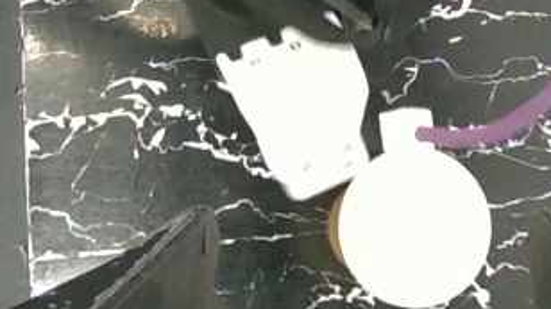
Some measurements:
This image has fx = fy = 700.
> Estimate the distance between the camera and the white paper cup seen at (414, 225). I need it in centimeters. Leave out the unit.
38.9
